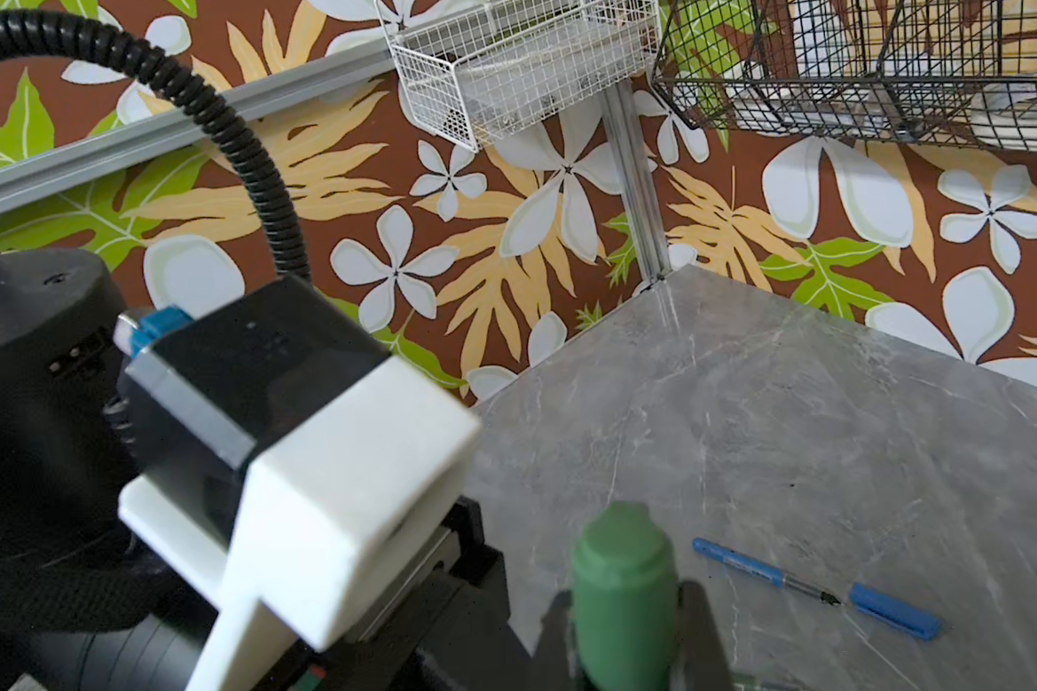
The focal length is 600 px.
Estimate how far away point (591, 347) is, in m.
0.811
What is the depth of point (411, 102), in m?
0.670
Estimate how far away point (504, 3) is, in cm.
70.2
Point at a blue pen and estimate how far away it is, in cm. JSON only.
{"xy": [708, 547], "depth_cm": 50.4}
